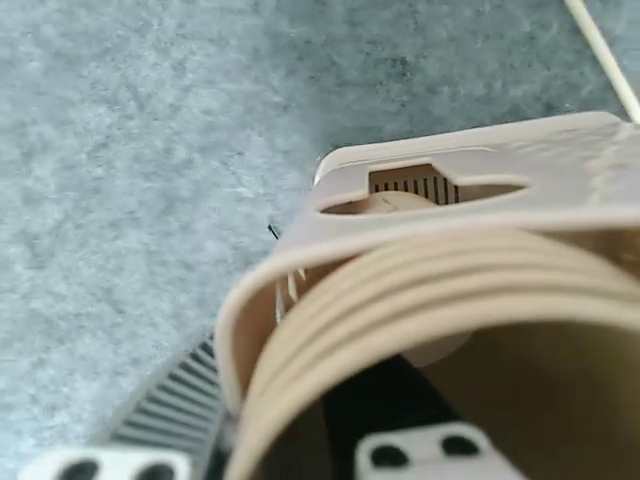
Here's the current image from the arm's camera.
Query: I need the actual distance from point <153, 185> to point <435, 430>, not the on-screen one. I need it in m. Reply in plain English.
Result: Taking depth into account, point <153, 185> and point <435, 430> are 0.197 metres apart.
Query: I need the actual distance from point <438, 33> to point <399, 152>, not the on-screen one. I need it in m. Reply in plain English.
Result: Taking depth into account, point <438, 33> and point <399, 152> are 0.056 metres apart.
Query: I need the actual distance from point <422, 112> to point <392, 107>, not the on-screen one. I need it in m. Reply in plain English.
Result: Taking depth into account, point <422, 112> and point <392, 107> are 0.015 metres apart.
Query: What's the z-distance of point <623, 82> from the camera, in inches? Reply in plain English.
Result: Point <623, 82> is at a depth of 8.5 inches.
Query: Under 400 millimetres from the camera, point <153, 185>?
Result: Yes
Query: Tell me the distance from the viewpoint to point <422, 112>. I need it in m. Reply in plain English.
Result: The camera is separated from point <422, 112> by 0.219 metres.
